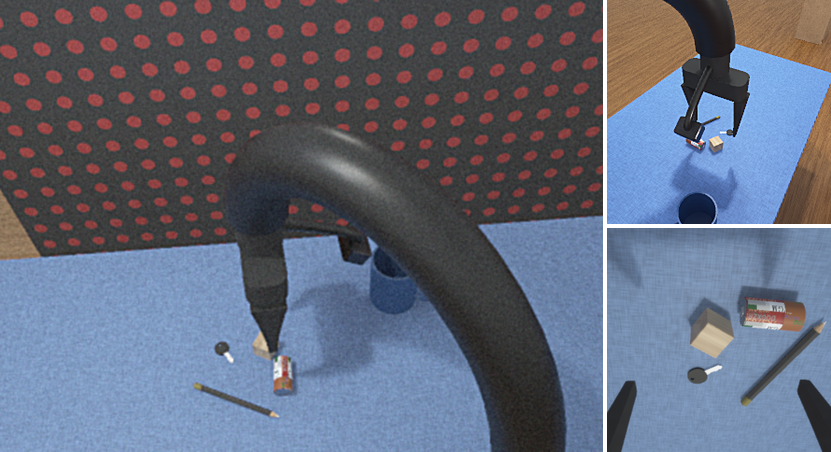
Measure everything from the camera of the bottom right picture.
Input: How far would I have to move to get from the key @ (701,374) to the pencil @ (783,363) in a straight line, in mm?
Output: 87 millimeters.
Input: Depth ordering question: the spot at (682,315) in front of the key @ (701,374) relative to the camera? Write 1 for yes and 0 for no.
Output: 1
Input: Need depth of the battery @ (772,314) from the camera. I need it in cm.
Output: 19.9 centimeters.
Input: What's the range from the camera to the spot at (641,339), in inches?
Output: 9.2 inches.
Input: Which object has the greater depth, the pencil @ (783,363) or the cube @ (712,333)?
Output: The pencil.
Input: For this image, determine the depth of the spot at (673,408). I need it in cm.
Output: 29.8 centimeters.
